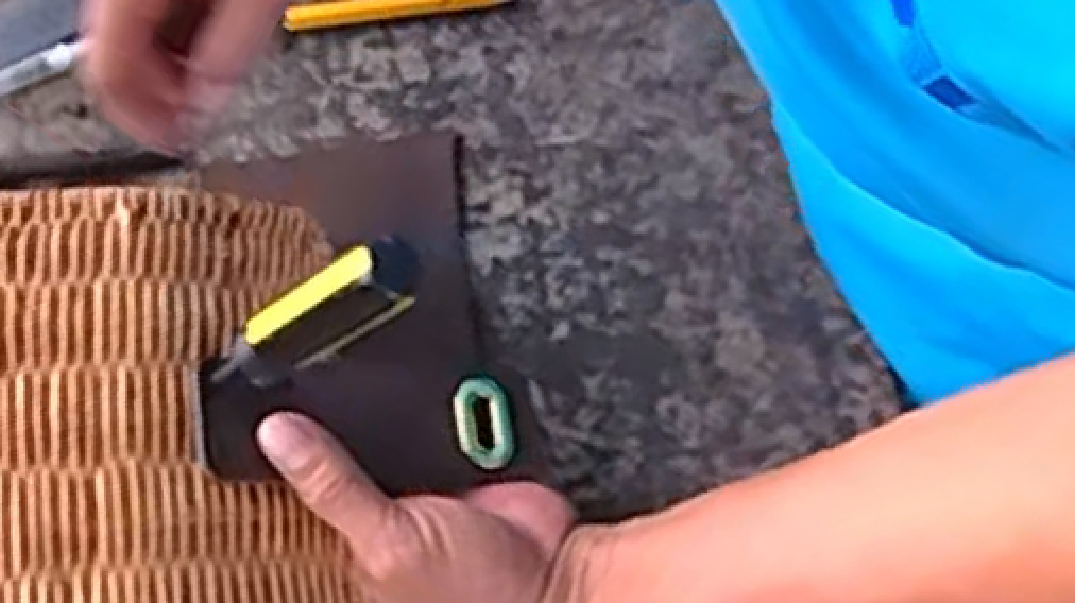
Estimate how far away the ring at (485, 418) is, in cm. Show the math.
Endpoints: (476, 375), (493, 473)
Physical size ~ 3.5 cm
Apparent size = sqrt((493 - 476)**2 + (473 - 375)**2) = 99 px
Focal length ~ 1430 px
Distance from the camera = focal length * physical size / apparent size = 1430 * 3.5 / 99 = 50.6 cm
